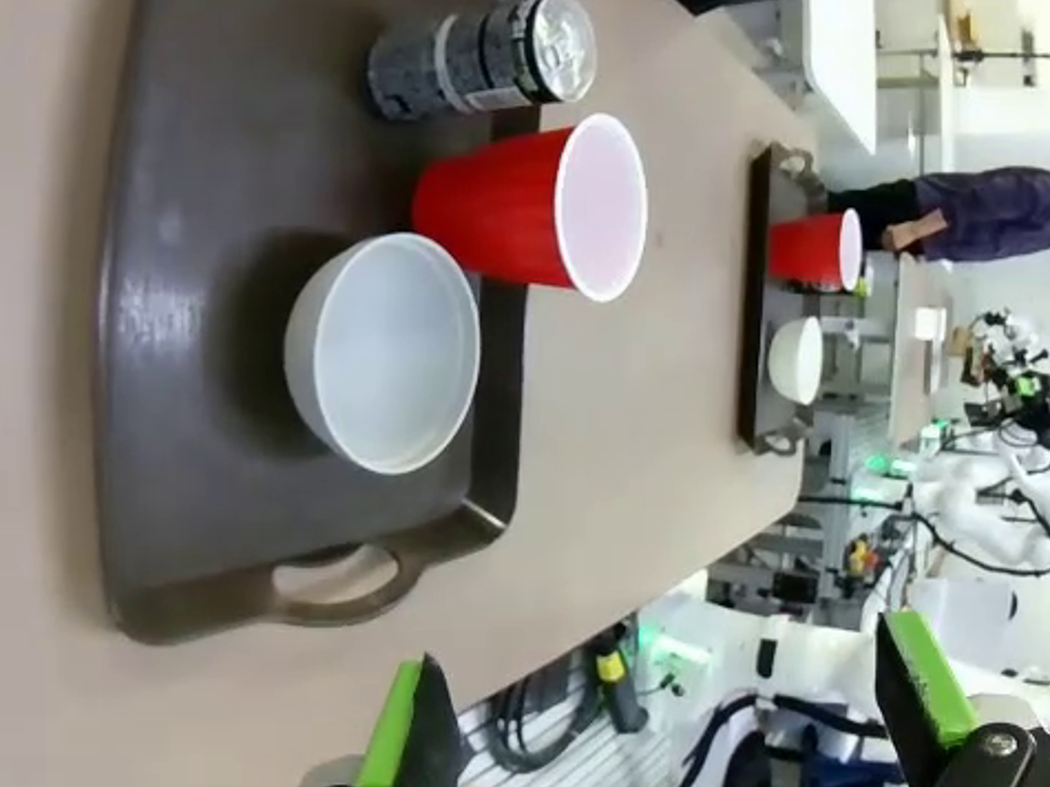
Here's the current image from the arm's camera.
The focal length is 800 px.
If a grasp were aimed at the exact centre of this view, on which side of the tray at 259,164 would the gripper close, left or right? right
To centre the tray at 259,164 in a zoomed-in view, which direction should the view window pan, right or left? left
